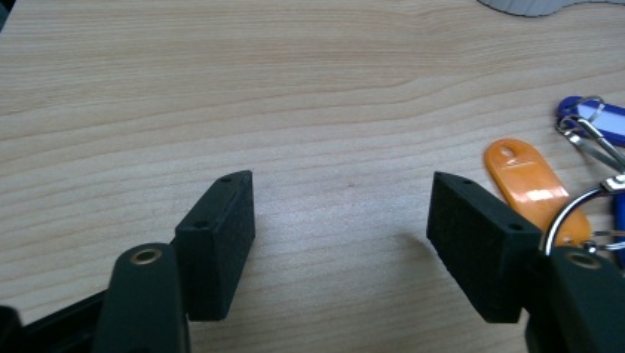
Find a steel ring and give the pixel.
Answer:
(572, 203)

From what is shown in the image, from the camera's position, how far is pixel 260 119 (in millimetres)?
132

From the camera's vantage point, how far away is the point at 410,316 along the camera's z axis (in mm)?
98

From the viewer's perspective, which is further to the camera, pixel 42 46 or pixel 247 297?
pixel 42 46

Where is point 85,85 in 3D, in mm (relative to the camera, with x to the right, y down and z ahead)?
(-97, -39, 136)

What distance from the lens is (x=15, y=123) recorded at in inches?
4.90

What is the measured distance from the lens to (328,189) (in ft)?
0.388

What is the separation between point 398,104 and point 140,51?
0.395 ft

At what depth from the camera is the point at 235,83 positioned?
5.55 inches

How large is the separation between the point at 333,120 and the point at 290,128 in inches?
0.72

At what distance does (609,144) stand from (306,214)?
0.123 metres

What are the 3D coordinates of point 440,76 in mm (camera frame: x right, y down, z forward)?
(60, -47, 151)

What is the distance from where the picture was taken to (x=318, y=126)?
0.132 meters

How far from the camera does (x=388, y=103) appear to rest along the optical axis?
0.461 ft

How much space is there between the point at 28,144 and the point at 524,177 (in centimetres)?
18.8

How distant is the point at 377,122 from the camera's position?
135mm

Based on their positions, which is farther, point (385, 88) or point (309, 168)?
point (385, 88)

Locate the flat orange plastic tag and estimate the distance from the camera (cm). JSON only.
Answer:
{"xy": [535, 183], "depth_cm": 12.1}
